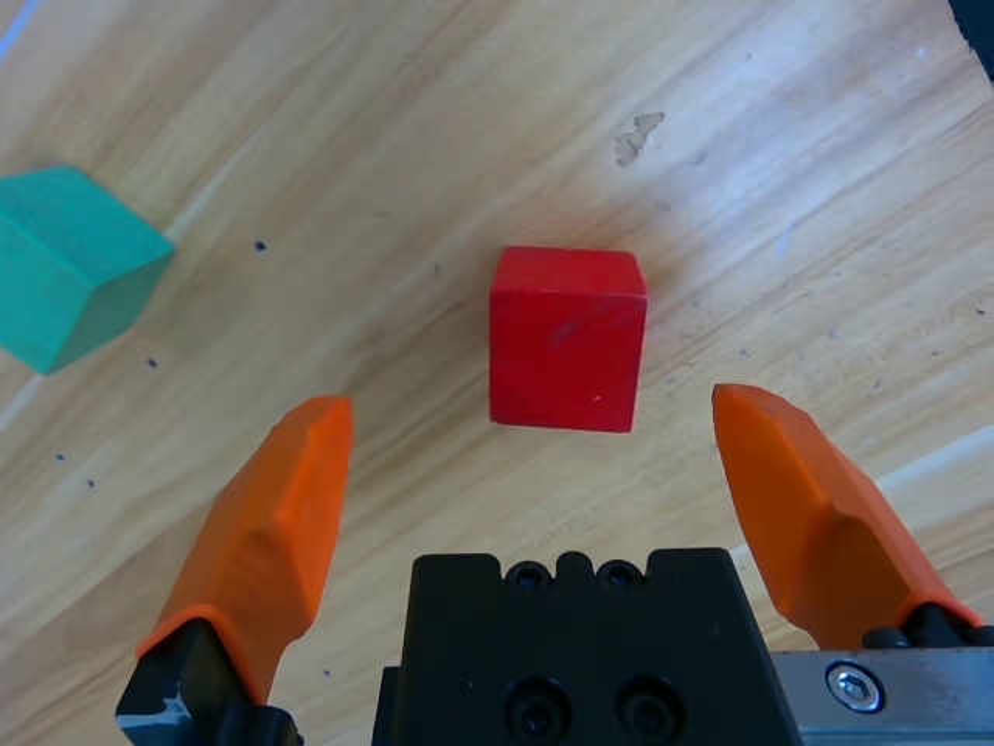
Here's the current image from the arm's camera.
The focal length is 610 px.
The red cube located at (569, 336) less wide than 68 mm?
yes

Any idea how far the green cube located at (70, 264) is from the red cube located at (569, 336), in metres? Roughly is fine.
The distance is about 0.14 m.

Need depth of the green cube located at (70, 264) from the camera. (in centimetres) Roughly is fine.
The green cube located at (70, 264) sits about 17 cm away.

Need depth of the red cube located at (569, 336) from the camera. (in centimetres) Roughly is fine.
The camera is 16 cm from the red cube located at (569, 336).

